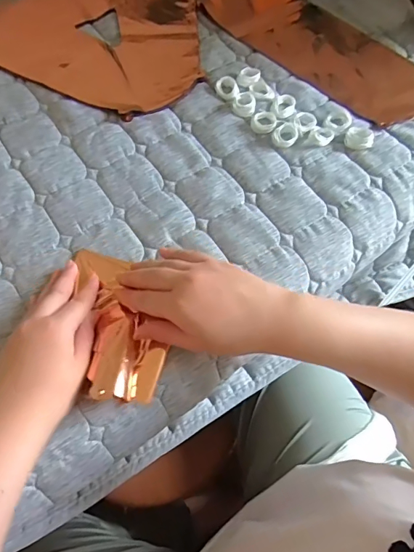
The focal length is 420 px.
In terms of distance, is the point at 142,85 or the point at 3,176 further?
the point at 142,85

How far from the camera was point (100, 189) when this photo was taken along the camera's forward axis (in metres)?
0.478

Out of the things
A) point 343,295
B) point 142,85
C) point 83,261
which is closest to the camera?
point 83,261

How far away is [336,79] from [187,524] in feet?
2.517

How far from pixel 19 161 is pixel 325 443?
509 mm

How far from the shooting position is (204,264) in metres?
0.379

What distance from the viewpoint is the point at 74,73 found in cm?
55.2

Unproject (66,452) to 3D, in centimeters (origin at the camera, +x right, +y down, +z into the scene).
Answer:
(-12.5, 15.6, 37.4)

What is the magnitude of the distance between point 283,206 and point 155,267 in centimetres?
16.4

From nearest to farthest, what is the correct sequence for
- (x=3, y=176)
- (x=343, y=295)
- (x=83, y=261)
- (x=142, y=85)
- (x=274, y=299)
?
(x=274, y=299), (x=83, y=261), (x=3, y=176), (x=142, y=85), (x=343, y=295)

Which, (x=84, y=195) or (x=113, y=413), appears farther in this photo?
(x=84, y=195)

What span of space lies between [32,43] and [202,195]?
342mm

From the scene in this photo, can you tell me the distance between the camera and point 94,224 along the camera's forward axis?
458mm

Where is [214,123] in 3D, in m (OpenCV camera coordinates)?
(0.009, -0.184, 0.510)

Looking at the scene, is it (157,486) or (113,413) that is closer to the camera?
(113,413)

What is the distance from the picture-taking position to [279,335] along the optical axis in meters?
0.351

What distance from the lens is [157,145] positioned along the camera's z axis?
503 mm

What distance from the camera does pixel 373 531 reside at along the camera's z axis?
0.895 ft

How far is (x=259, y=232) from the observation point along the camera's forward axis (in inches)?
17.60

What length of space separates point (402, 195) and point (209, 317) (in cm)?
27.5

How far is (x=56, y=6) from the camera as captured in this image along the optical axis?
60.6 cm

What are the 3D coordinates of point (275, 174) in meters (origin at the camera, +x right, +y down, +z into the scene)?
(0.078, -0.115, 0.478)

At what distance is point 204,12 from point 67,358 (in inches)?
20.25
